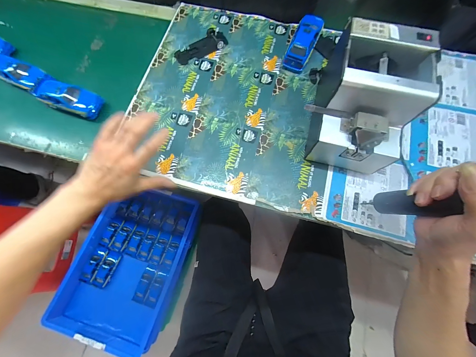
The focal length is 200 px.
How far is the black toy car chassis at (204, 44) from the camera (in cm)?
46.3
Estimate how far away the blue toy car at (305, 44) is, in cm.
43.3
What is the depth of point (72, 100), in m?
0.392
